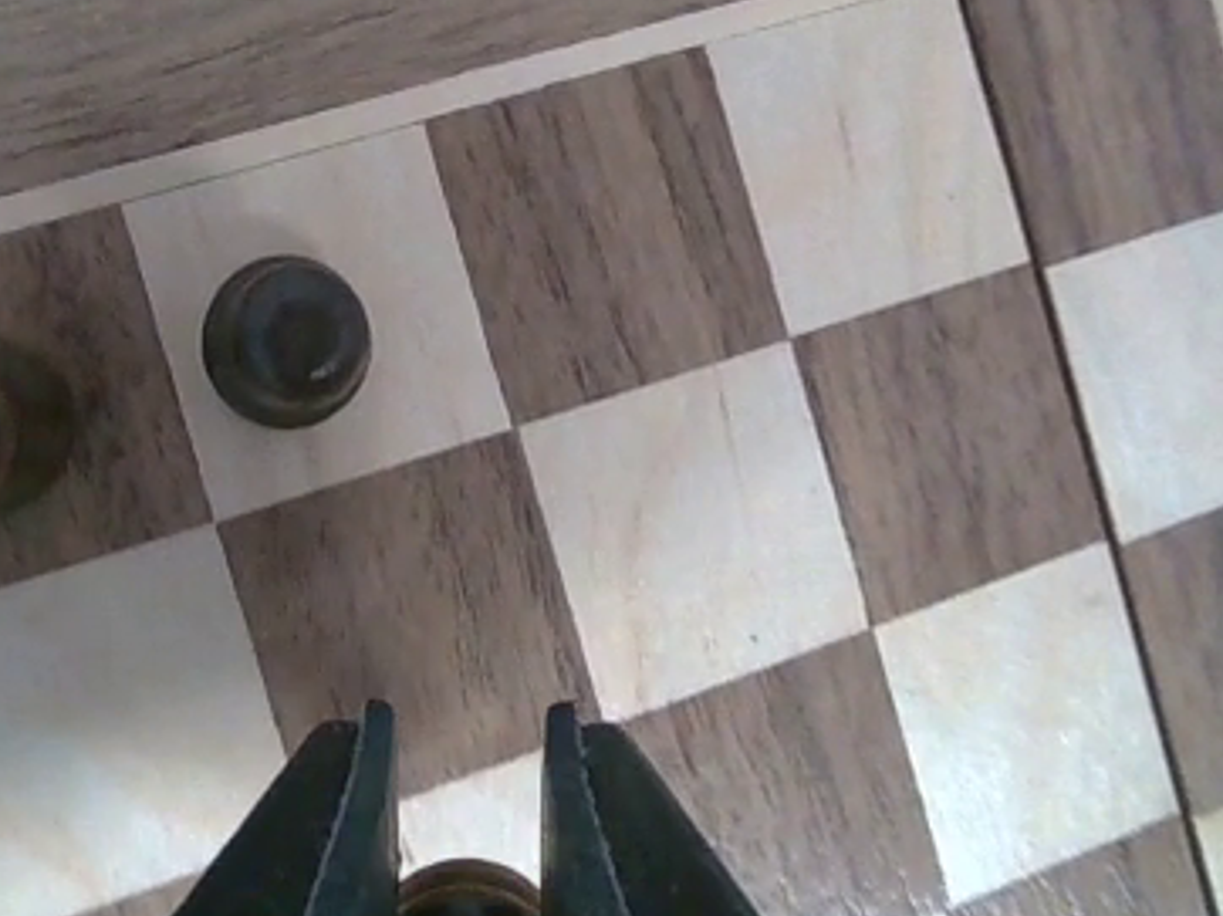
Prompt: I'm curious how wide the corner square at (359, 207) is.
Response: About 1.1 inches.

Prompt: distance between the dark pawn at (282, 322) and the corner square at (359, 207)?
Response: Just about 1.2 inches.

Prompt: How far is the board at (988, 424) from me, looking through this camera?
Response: 5.4 inches, roughly.

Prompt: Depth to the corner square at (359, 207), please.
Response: It's about 5.0 inches away.

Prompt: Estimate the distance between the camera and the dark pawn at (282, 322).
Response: 3.9 inches, roughly.

